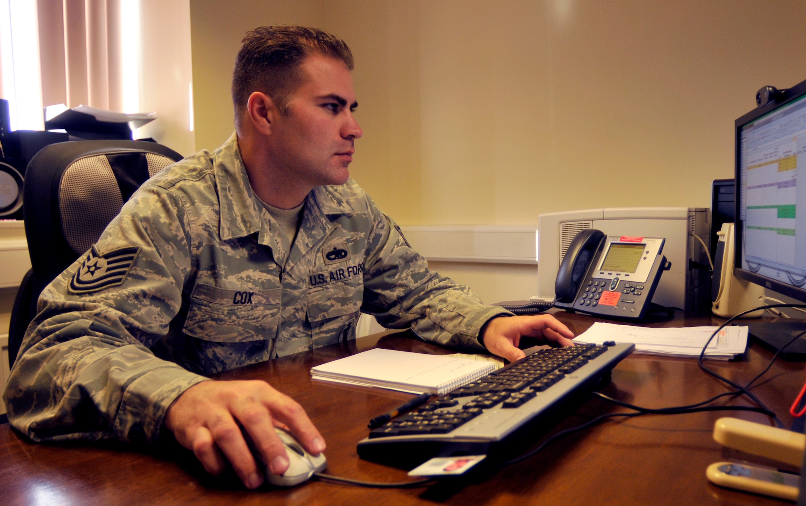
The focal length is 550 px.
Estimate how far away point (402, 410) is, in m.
0.631
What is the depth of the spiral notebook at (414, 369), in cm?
82.0
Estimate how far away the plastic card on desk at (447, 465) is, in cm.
44.9
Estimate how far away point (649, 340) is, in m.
1.039
